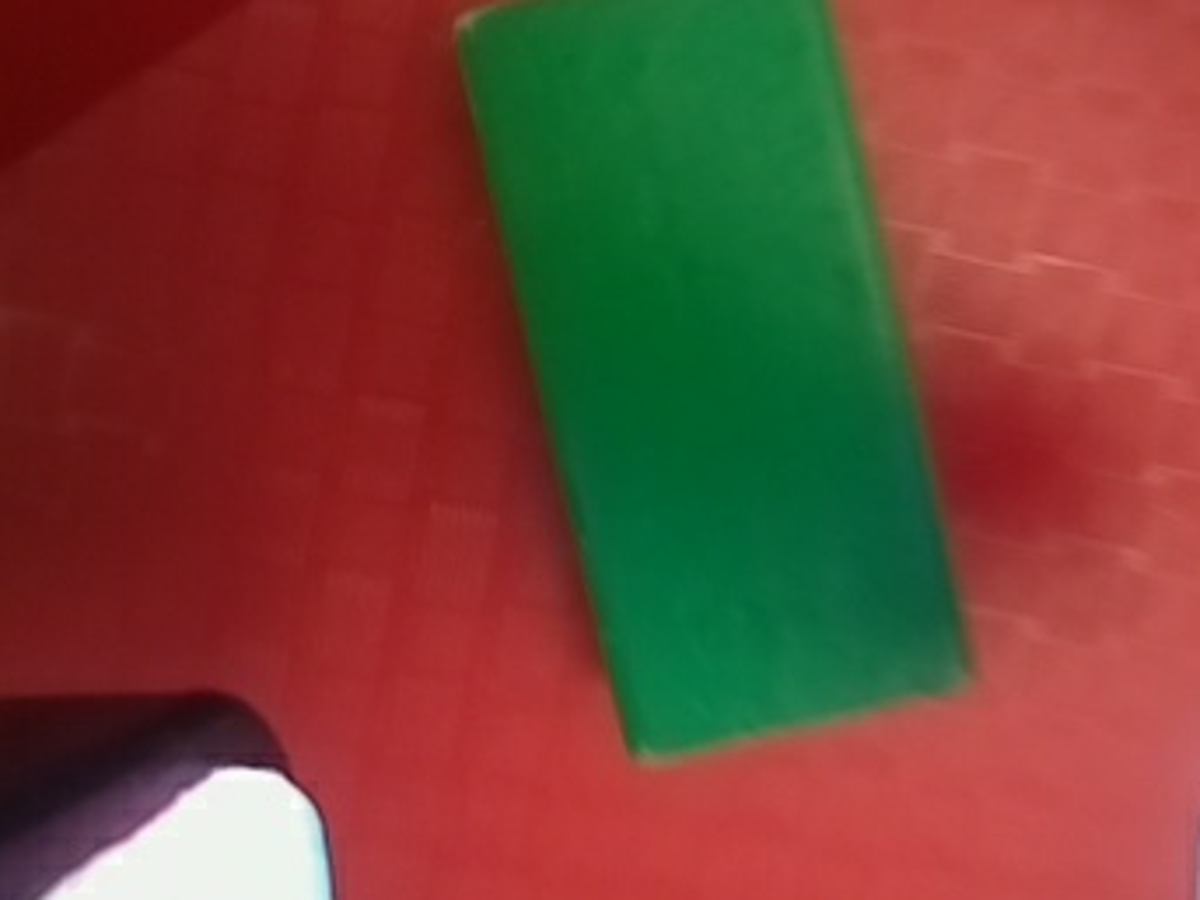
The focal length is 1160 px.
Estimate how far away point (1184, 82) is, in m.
0.105
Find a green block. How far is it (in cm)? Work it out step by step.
Location: (715, 337)
Opposite edges: (541, 392), (895, 311)
Span in pixels = √((895 - 541)² + (392 - 311)²) = 363 px
Real span ≈ 2.8 cm
Depth = focal length · real span / span in pixels = 1160 · 2.8 / 363 = 8.9 cm
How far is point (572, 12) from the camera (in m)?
0.088
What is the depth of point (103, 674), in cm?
10.4
